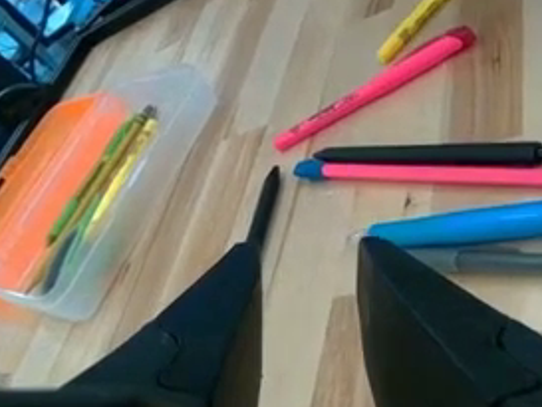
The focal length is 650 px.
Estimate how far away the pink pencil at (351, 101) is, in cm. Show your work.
Real size ~ 13.7 cm
Edges: (275, 146), (472, 31)
Apparent size = sqrt((472 - 275)**2 + (146 - 31)**2) = 228 px
Distance from the camera = focal length * real size / apparent size = 650 * 13.7 / 228 = 39.1 cm
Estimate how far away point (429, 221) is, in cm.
28.3
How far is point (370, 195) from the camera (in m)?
0.34
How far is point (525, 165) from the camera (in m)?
0.28
